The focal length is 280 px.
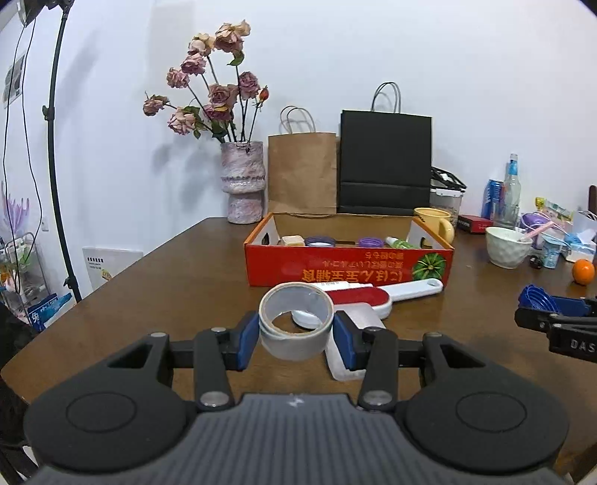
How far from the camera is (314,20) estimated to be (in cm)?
65.4

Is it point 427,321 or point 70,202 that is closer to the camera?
point 427,321

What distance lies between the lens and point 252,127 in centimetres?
80.7

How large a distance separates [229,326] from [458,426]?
32.0cm

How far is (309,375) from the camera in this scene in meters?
0.26

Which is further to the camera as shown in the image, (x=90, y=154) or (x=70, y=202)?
(x=70, y=202)

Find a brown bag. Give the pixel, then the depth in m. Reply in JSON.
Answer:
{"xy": [302, 172], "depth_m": 0.770}

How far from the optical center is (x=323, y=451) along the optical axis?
0.139 ft

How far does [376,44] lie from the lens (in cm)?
65.7

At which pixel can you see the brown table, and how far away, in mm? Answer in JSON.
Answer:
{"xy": [168, 291], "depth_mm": 414}

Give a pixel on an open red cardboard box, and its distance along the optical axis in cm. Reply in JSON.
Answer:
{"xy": [336, 269], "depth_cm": 40.9}

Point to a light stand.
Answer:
(52, 149)

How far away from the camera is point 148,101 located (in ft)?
2.10

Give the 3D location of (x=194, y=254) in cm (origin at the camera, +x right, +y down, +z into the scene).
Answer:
(-21.9, 1.2, 56.6)

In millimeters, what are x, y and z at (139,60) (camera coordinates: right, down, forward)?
(-603, -718, 754)

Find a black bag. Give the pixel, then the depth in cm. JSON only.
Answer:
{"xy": [384, 160], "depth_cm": 68.5}

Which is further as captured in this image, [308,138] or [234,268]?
[308,138]

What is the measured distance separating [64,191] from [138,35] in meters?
0.81

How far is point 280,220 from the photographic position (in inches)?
24.53

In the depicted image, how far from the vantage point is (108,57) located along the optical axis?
75.0cm

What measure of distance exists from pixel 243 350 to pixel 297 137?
74.4cm

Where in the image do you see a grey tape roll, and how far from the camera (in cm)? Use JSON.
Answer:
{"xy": [291, 347], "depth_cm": 13.4}

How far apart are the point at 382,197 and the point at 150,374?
723 millimetres
